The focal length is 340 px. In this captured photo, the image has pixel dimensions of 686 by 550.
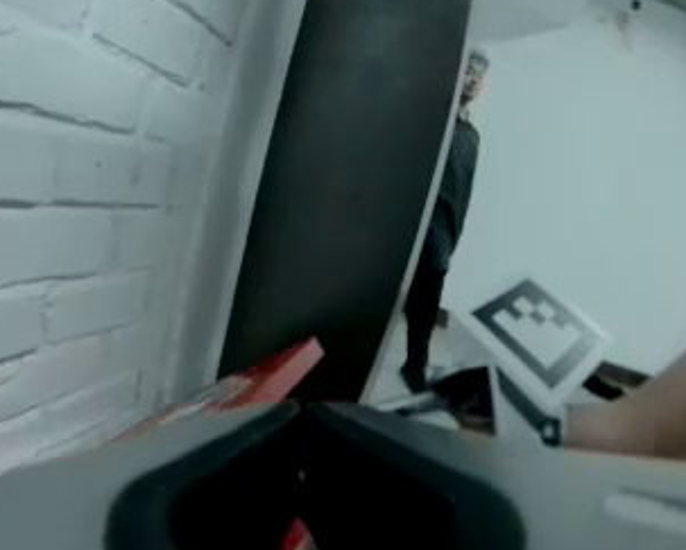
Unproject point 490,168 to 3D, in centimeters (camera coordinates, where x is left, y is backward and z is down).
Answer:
(-114.3, -250.2, -78.7)

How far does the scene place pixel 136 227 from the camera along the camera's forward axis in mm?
284

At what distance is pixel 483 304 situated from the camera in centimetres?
16.9

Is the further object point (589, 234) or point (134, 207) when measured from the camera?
point (589, 234)

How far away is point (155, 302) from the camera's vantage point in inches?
13.53

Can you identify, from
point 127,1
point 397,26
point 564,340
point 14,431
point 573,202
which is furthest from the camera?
point 573,202

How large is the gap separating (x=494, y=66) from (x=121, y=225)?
9.830 ft

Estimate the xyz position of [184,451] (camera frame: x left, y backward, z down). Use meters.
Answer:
(0.036, -0.072, 0.044)

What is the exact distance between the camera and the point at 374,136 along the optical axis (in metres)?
0.360

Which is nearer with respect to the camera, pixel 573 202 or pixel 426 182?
pixel 426 182

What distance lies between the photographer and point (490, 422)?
0.434ft

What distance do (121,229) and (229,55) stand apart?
0.724 ft

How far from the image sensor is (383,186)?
0.366 meters

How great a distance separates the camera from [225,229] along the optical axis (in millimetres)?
389

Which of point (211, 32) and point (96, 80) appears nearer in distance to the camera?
point (96, 80)

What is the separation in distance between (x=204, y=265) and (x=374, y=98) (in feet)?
0.910

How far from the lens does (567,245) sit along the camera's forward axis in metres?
2.386

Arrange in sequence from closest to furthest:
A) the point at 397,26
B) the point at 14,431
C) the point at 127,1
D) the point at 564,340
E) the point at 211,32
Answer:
the point at 564,340 → the point at 127,1 → the point at 14,431 → the point at 211,32 → the point at 397,26

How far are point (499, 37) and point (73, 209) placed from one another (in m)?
3.146

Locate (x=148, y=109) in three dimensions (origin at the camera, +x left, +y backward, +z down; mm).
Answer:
(167, -244, -144)

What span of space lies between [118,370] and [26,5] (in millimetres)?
349

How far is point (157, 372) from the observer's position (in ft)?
1.269

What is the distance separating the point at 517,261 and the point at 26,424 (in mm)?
2797
